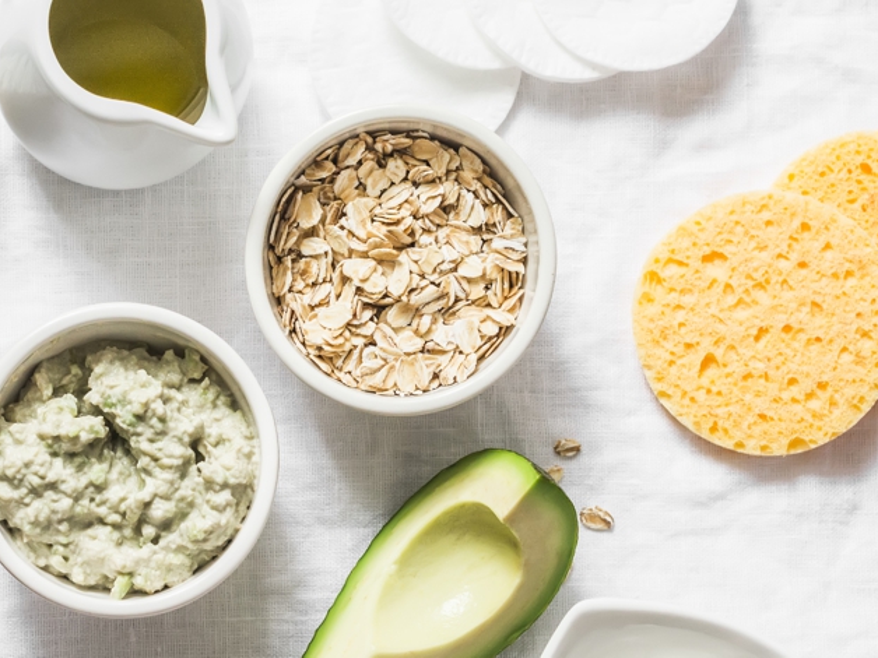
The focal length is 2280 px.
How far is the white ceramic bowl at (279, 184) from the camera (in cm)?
62.4
